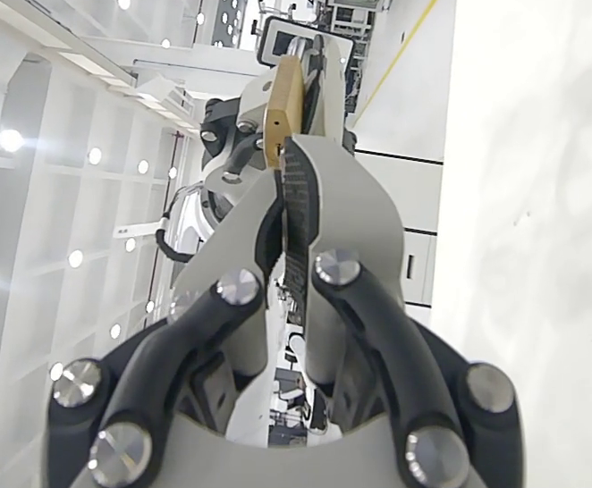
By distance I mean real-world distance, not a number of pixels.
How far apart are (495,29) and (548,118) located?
0.540 feet

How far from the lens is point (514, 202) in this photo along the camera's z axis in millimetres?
398

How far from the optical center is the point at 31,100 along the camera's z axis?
3675 millimetres

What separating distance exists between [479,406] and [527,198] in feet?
1.17

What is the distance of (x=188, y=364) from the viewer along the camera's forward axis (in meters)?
0.08

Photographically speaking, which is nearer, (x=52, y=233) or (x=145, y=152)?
(x=52, y=233)

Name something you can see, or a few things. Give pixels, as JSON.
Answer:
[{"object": "thin key", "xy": [278, 151]}]

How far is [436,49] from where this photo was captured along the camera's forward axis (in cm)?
299.8

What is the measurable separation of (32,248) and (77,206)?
709mm

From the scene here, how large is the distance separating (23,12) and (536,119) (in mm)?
3716

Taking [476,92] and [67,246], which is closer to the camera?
[476,92]

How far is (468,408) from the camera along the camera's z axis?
2.87 inches

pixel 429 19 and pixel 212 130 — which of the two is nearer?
pixel 212 130

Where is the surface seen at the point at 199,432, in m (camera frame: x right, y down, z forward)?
(-0.014, 0.028, 0.069)

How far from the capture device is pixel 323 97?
0.17m

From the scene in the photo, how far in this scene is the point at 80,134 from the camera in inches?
176.28

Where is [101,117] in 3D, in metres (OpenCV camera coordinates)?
(-2.335, -1.502, 4.870)

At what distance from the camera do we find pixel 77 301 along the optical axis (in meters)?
5.08
